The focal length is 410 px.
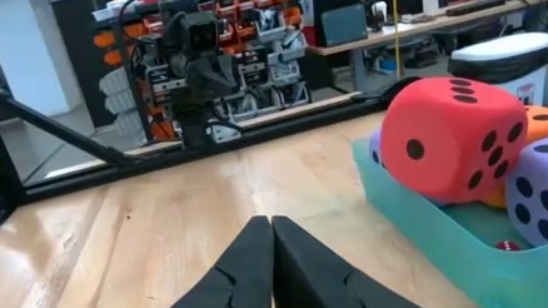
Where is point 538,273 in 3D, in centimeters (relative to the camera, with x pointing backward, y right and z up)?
(-27.3, 16.7, -7.6)

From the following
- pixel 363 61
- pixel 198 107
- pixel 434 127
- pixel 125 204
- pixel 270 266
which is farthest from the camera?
pixel 363 61

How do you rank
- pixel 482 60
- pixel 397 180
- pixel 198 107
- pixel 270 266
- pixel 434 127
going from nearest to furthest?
1. pixel 270 266
2. pixel 434 127
3. pixel 397 180
4. pixel 198 107
5. pixel 482 60

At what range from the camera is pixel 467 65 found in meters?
2.540

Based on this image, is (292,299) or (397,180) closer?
(292,299)

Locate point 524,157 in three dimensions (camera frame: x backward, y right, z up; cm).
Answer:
(-35.0, 20.1, -0.3)

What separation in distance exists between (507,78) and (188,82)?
2390 millimetres

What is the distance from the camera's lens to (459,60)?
2.583 metres

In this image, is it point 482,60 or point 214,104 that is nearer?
point 214,104

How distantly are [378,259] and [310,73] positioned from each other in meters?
3.095

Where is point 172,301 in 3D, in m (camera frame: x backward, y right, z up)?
(-0.380, -0.099, -0.143)

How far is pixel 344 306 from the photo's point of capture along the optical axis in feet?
0.201

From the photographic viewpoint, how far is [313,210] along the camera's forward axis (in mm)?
497

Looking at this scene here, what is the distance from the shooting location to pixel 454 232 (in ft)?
1.010

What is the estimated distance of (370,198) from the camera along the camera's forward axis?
486 millimetres

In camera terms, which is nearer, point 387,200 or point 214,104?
point 387,200

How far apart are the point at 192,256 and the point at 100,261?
0.127 metres

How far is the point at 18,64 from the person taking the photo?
464.3 cm

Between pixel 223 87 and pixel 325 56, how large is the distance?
2.539 meters

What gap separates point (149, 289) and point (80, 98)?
5.180 metres

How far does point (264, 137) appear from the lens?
805mm

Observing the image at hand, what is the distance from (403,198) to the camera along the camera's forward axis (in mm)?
385

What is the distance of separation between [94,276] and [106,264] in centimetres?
2.3
